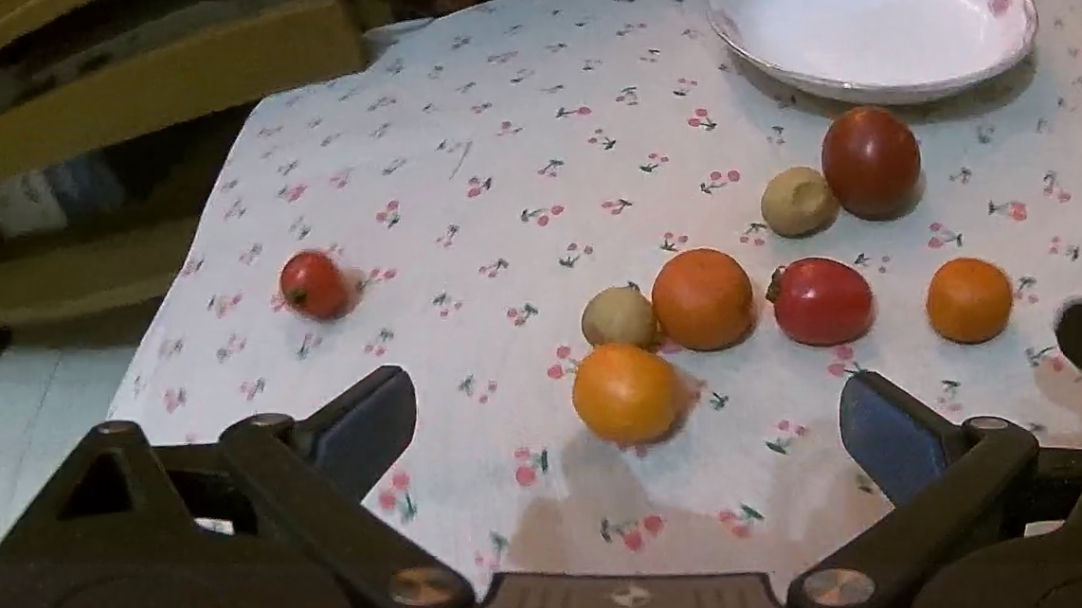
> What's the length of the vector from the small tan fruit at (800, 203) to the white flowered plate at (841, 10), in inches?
6.8 in
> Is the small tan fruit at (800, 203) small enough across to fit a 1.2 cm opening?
no
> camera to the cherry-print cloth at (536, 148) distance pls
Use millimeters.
345 mm
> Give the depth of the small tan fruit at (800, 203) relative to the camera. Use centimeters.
26.8 cm
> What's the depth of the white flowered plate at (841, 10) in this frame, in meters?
0.386 m
